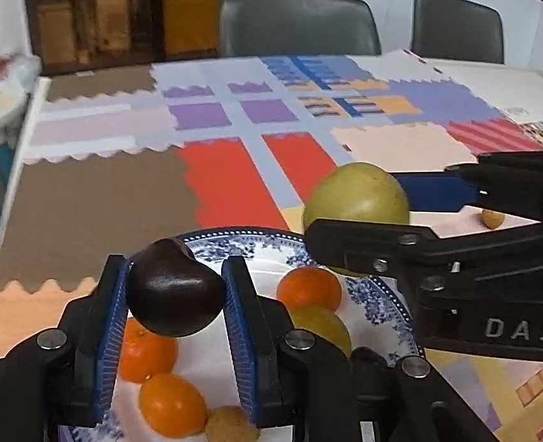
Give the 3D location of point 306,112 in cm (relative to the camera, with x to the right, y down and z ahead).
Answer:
(4.9, -13.7, 48.9)

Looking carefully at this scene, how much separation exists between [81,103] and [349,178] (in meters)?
0.425

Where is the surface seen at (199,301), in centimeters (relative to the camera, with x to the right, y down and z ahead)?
(-2.0, 2.3, 10.7)

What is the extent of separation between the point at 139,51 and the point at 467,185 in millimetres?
1273

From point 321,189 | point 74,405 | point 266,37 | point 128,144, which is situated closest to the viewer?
point 74,405

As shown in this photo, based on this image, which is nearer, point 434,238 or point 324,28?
point 434,238

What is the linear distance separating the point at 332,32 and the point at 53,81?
1.761 ft

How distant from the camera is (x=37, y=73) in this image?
3.128 feet

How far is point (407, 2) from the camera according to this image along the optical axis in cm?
121.5

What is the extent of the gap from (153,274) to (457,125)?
550 millimetres

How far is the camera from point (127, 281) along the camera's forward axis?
10.7 centimetres

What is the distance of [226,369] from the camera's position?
21.8cm

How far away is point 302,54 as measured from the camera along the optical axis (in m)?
0.698

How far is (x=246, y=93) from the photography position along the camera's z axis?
0.513 meters

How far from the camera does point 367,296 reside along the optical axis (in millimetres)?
265

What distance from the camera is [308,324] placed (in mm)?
198

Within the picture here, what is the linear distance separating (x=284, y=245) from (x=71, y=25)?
1157mm

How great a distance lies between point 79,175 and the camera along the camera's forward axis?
33.5 centimetres

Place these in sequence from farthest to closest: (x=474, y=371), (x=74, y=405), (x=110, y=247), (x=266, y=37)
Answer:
(x=266, y=37) > (x=110, y=247) > (x=474, y=371) > (x=74, y=405)

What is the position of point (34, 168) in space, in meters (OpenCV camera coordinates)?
(-0.232, -0.048, 0.331)

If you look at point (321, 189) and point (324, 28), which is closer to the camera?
point (321, 189)

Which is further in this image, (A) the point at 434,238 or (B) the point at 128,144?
(B) the point at 128,144

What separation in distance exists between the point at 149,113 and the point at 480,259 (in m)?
0.423
